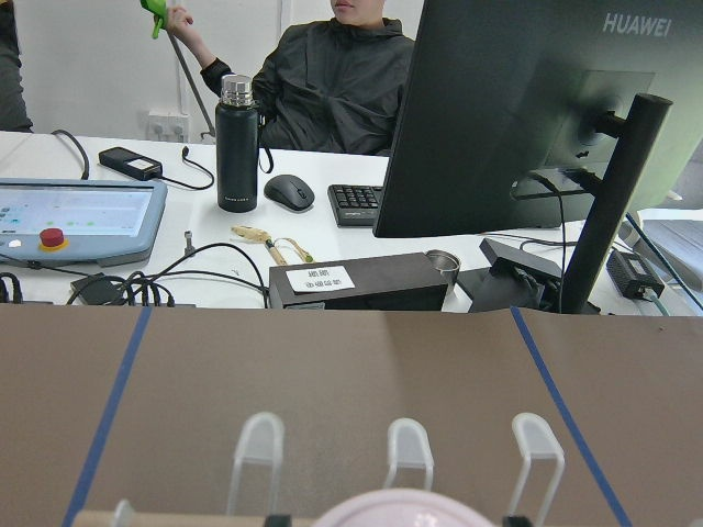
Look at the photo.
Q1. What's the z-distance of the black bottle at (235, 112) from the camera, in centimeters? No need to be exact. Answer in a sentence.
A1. Relative to the camera, the black bottle at (235, 112) sits at a depth of 81 cm.

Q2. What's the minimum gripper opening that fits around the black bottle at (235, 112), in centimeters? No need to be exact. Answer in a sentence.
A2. The width of the black bottle at (235, 112) is 7 cm.

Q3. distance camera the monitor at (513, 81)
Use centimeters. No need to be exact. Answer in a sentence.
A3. The range from the camera to the monitor at (513, 81) is 55 cm.

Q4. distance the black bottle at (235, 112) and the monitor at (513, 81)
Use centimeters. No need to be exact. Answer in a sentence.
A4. The black bottle at (235, 112) and the monitor at (513, 81) are 45 cm apart.

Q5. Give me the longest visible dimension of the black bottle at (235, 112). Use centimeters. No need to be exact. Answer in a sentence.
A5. Tip to tip, the black bottle at (235, 112) measures about 23 cm.

